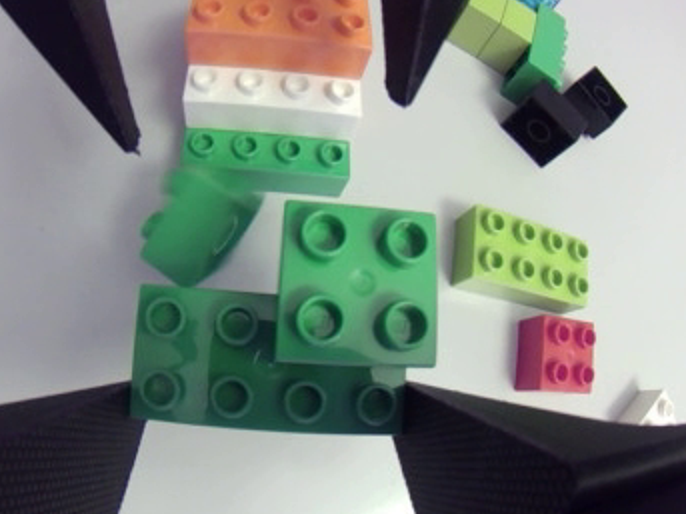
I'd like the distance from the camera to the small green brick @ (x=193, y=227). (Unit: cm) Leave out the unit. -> 12.3
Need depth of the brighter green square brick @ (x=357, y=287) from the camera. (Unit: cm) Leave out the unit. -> 9.6
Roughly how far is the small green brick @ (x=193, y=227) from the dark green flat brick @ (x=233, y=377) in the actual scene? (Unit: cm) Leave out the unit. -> 4.5
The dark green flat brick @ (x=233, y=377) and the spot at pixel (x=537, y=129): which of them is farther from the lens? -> spot at pixel (x=537, y=129)
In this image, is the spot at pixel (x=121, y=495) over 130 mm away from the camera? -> no
